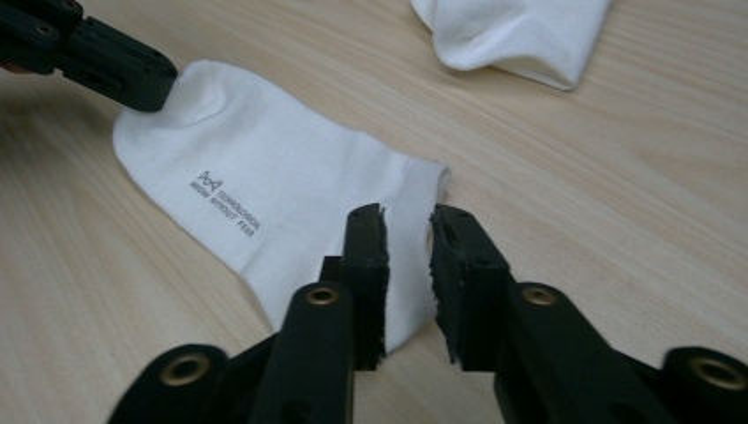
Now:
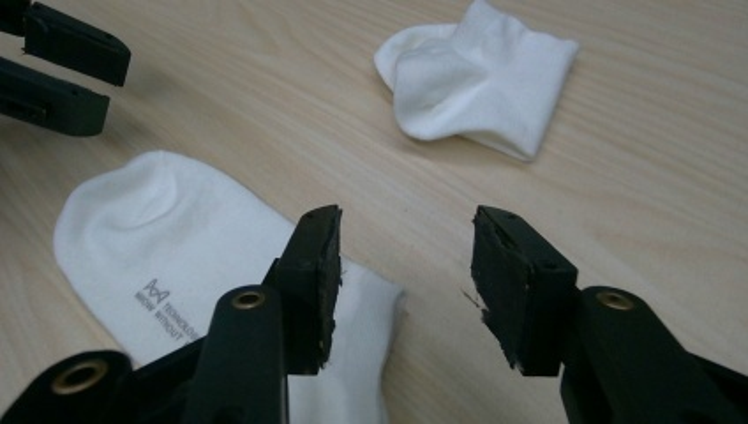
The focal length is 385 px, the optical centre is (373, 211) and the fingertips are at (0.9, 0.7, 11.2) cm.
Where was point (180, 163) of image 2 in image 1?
[227, 71]
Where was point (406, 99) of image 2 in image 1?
[446, 29]
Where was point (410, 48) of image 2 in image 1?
out of view
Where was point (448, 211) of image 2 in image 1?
[488, 136]
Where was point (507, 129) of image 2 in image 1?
[549, 55]
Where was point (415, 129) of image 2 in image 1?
[454, 60]
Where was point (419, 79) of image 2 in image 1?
[460, 8]
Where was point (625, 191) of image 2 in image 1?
[672, 116]
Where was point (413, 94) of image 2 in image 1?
[453, 23]
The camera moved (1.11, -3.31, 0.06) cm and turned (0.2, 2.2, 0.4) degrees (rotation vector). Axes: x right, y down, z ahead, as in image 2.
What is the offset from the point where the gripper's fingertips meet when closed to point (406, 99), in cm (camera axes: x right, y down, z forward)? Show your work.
Same point in image 1: (446, 29)
Lens distortion: small
With the camera's turn undone = (446, 29) rotated by (-0.2, -2.2, -0.4) degrees = (429, 31)
Disparity in y = 31 - 99 = -68 px
Pixels from centre = 31 - 211 = -180 px
Depth = (focal length × move down - pixels from centre × move ahead) / disparity = (385 × (-3.31) - (-180) × 0.06) / (-68) = (-1274.35 - (-10.8)) / (-68) = -1263.55 / (-68) = 18.6 cm
Right of the camera = (x - centre x) × depth / focal length = (406 - 373) × 18.6 / 385 = 1.6 cm
Down from the camera = (y - centre y) × depth / focal length = (99 - 211) × 18.6 / 385 = -5.4 cm
From the fingertips = (right, down, depth) - fingertips = (1.6, -5.4, 18.6) - (0.9, 0.7, 11.2) = (0.7, -6.1, 7.4) cm
Would the fingertips close on that exact spot? no
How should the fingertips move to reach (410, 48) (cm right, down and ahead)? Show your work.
Same point in image 1: out of view, so can't triangulate
Depth by eye ≈ 21.3 cm
Right of the camera = (x - centre x) × depth / focal length = (410 - 373) × 21.3 / 385 = 2.0 cm
Down from the camera = (y - centre y) × depth / focal length = (48 - 211) × 21.3 / 385 = -9.0 cm
From the fingertips = (right, down, depth) - fingertips = (2.0, -9.0, 21.3) - (0.9, 0.7, 11.2) = (1.1, -9.7, 10.1) cm
Would the fingertips close on that exact spot? no
